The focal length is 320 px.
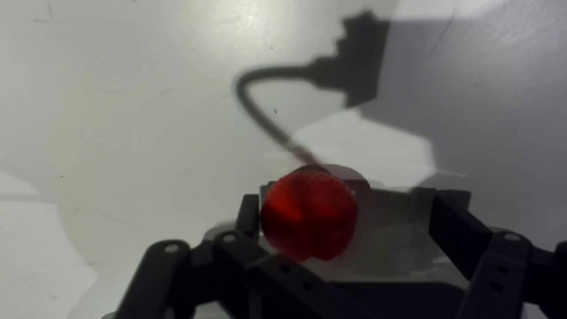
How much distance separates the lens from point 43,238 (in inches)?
8.78

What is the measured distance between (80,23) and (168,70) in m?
0.051

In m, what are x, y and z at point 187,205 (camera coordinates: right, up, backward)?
(-0.059, -0.027, -0.195)

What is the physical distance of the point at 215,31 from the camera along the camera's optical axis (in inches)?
6.20

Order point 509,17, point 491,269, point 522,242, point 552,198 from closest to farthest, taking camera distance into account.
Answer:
point 491,269 → point 522,242 → point 509,17 → point 552,198

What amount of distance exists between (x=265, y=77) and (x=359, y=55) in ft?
0.151

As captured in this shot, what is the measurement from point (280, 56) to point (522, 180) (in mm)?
133

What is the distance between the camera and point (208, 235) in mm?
201

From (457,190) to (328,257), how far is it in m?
0.075

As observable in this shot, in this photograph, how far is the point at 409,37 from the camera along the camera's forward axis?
145 mm

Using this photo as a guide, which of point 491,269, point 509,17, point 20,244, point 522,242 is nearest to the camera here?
point 491,269

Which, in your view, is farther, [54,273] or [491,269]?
[54,273]

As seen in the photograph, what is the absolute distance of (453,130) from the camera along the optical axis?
0.156 m

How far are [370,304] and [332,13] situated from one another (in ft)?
0.396

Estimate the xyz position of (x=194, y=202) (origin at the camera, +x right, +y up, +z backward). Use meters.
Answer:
(-0.054, -0.024, -0.194)

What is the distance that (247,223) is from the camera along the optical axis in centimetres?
12.9

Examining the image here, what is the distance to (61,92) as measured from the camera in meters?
0.183

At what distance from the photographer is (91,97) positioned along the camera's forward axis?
0.181 metres

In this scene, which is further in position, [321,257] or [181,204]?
[181,204]

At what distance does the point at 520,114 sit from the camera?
149mm

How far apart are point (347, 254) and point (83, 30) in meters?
0.188

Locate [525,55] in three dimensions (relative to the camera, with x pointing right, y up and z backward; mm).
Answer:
(104, 46, -140)

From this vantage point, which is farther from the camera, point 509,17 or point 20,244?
point 20,244
